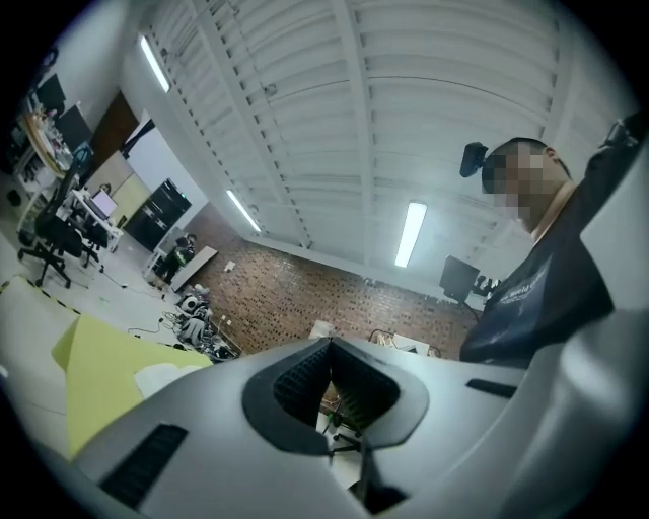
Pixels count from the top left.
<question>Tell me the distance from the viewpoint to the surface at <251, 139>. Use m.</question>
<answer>Looking through the camera, the surface at <251, 139> is about 1.66 metres away.</answer>
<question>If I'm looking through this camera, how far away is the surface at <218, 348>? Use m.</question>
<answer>The scene depth at the surface at <218, 348> is 1.88 metres.</answer>
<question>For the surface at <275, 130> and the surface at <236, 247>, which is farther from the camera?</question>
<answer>From the camera's viewpoint, the farther of the surface at <275, 130> and the surface at <236, 247> is the surface at <236, 247>.</answer>
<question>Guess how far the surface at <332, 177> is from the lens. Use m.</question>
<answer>The surface at <332, 177> lies at roughly 1.99 metres from the camera.</answer>
